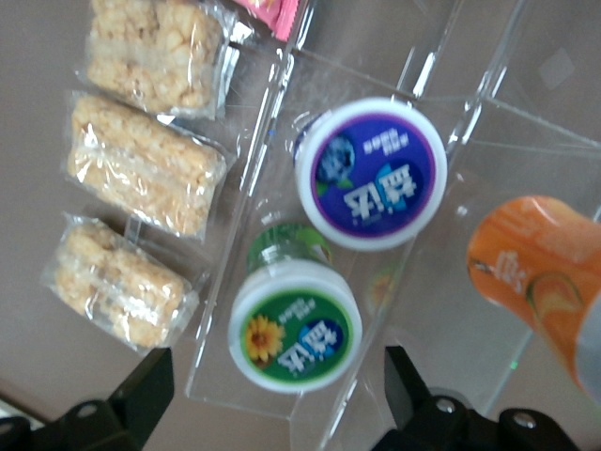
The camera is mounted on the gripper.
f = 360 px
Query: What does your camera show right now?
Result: It shows round purple- and green-labelled containers in a clear divided tray, with an orange container on the right and wrapped snack blocks on the left.
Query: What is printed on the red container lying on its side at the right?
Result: That container is orange rather than red, and it has white lettering and a picture of an orange fruit on it.
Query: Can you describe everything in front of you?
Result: I see a clear plastic tray with compartments holding two round containers, one with a purple label on its lid and one with a green label. An orange container lies on its side to the right, and three clear-wrapped, pale golden puffed snack blocks are lined up on the left. Part of a pink wrapper shows at the top, and my black gripper fingers are at the bottom.
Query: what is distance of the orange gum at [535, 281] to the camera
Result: 0.118 m
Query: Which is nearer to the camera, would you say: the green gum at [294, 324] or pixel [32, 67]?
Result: the green gum at [294, 324]
